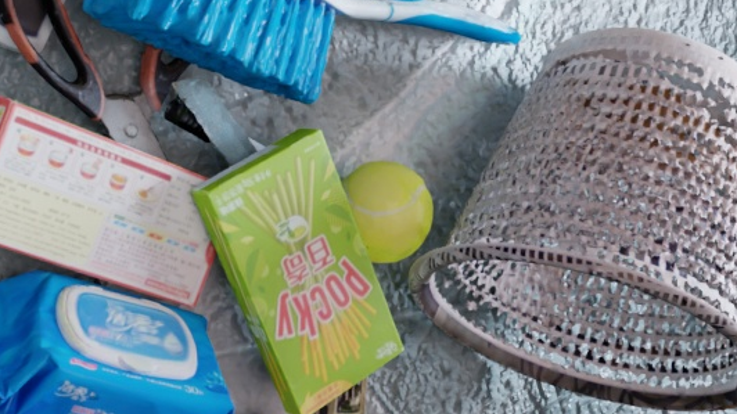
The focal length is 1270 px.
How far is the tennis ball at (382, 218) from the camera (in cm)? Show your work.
Opposite edges: (375, 161), (408, 257)
True span ~ 6.5 cm
Span in pixels = sqrt((408 - 375)**2 + (257 - 161)**2) = 102 px
Distance = focal length * true span / span in pixels = 1270 * 6.5 / 102 = 80.9 cm
